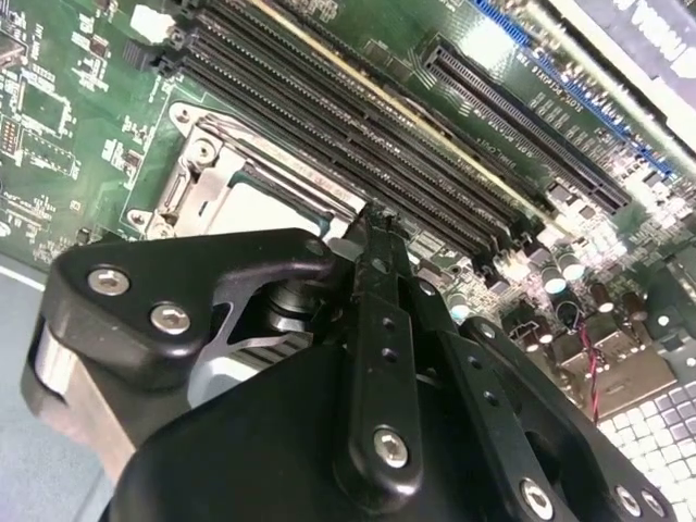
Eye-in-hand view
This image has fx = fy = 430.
- Say whether the surface at column 614, row 450 sits closer to the lens than the surface at column 685, row 325 does.
= Yes
- What distance separates the surface at column 675, row 33 from the camera (centimetres)? Round it.
= 7
- How far off is the surface at column 694, row 358 from whoever took this picture (centimetres)? Round it.
= 17
- Which is farther away in this picture, the surface at column 513, row 129 or the surface at column 338, row 418?
= surface at column 513, row 129
- what depth is the surface at column 533, row 187 at
Report lengths in centimetres. Round it.
= 16
